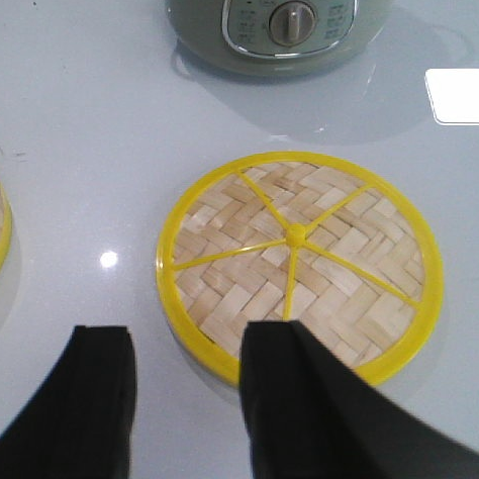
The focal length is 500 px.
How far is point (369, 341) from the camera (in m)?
0.349
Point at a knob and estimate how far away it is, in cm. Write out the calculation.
Position in the image: (293, 21)
Edges: (269, 23), (315, 23)
Apparent size = 315 - 269 = 46 px
Actual size: about 4.2 cm
Distance from the camera = focal length * actual size / apparent size = 500 * 4.2 / 46 = 45.7 cm
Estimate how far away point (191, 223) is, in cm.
41.5
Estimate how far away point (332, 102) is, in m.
0.518
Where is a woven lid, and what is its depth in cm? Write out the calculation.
Position in the image: (281, 235)
Edges: (157, 268), (441, 268)
Apparent size = 441 - 157 = 284 px
Actual size: about 21.7 cm
Distance from the camera = focal length * actual size / apparent size = 500 * 21.7 / 284 = 38.2 cm
